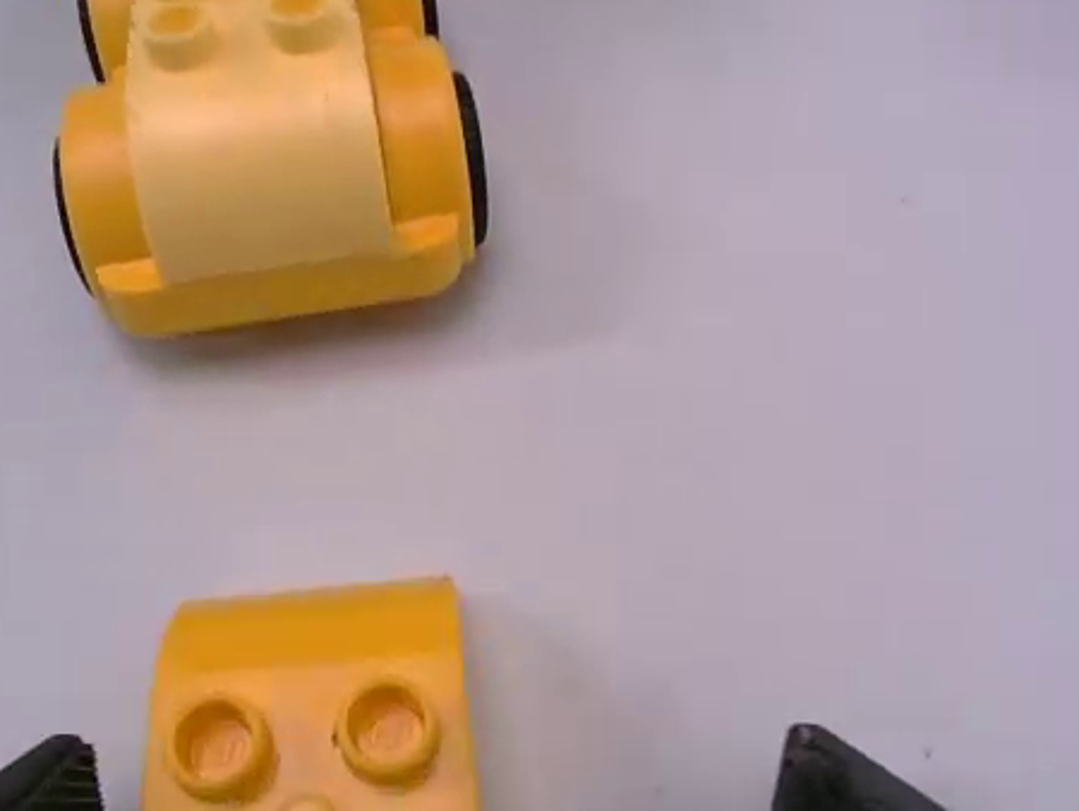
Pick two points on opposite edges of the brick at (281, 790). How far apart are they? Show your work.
True size ≈ 3.1 cm
Opposite edges: (145, 790), (475, 790)
Size in pixels = 475 − 145 = 330 px
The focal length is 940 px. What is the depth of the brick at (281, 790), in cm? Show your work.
Depth = focal length × true size / size in pixels = 940 × 3.1 / 330 = 8.8 cm
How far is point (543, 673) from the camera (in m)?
0.11
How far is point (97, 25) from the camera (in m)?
0.16
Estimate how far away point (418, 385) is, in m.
0.14
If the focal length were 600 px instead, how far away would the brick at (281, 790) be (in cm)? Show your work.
Depth = focal length × true size / size in pixels = 600 × 3.1 / 330 = 5.6 cm
